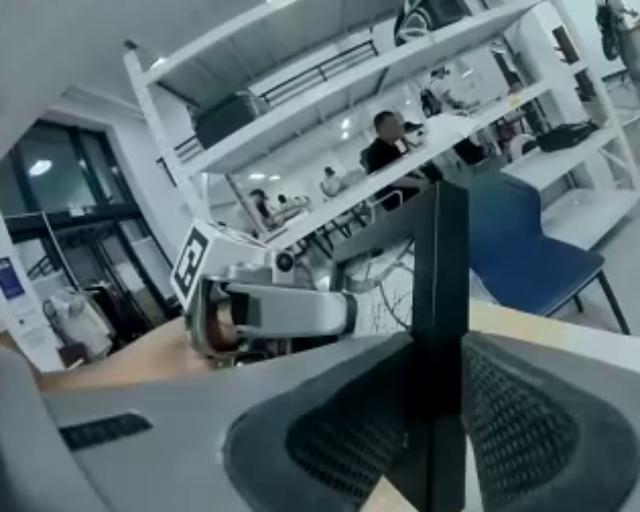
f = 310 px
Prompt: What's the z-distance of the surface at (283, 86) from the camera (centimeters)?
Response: Roughly 672.4 cm from the viewpoint.

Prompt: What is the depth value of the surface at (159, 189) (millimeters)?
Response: Its depth is about 7321 mm.

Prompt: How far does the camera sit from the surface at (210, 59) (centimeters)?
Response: I'd say 123.6 cm.

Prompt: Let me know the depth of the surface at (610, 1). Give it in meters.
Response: It's about 2.100 m away.

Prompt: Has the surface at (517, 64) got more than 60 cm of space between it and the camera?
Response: Yes

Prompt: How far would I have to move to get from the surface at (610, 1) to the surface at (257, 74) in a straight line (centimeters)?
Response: It's about 528.2 cm.

